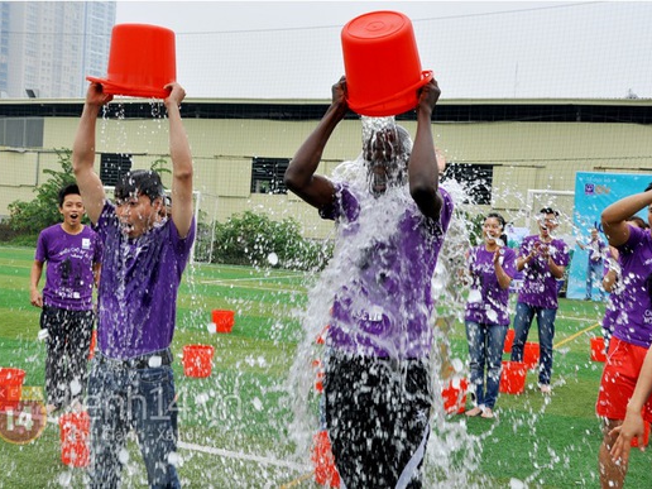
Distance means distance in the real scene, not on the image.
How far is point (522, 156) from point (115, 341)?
2559 cm

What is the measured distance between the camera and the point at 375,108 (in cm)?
310

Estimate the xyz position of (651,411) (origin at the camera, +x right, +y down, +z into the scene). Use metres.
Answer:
(2.16, 1.11, 4.59)

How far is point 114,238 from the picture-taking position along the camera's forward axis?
3.66 metres

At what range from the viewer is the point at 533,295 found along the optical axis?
8.97 m

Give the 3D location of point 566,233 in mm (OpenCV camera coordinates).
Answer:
(7409, -351, 21217)

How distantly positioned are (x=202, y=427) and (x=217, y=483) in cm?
141

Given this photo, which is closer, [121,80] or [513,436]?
[121,80]

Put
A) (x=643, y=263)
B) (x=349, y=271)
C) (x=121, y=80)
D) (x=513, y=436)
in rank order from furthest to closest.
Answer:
1. (x=513, y=436)
2. (x=643, y=263)
3. (x=121, y=80)
4. (x=349, y=271)

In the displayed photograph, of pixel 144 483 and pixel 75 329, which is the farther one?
pixel 75 329

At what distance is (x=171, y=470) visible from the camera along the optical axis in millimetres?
3491

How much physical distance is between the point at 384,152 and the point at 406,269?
1.74 feet

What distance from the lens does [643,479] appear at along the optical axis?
17.9ft

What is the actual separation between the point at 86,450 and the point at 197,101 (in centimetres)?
3024

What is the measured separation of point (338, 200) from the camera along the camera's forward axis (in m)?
3.21

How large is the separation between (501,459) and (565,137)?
2315cm

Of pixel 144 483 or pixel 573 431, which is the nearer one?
pixel 144 483

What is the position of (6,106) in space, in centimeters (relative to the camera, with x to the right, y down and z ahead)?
(-1873, -809, 4040)

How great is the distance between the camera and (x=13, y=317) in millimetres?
12052

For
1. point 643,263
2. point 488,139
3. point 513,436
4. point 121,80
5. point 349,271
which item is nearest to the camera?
point 349,271

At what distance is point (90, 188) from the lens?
12.0 feet

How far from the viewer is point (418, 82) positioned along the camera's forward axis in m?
3.11

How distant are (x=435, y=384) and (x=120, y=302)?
5.39 feet
